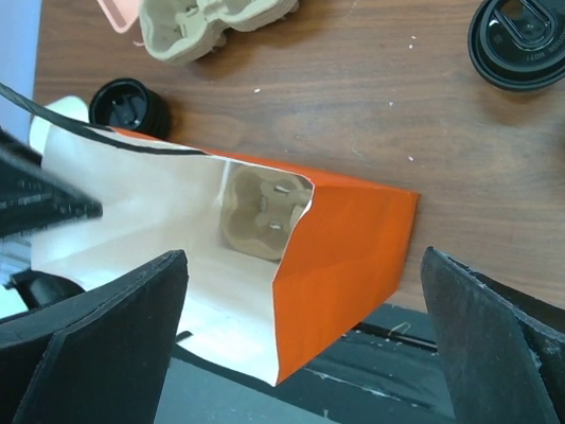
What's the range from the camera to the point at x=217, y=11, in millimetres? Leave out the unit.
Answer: 486
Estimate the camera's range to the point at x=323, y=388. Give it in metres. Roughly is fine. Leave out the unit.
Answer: 0.49
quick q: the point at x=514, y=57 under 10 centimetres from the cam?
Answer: No
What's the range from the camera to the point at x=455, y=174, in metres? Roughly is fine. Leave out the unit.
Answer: 0.42
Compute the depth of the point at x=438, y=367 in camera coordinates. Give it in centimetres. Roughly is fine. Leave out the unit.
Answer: 43
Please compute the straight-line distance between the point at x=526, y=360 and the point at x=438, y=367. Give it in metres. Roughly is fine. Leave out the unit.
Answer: 0.40
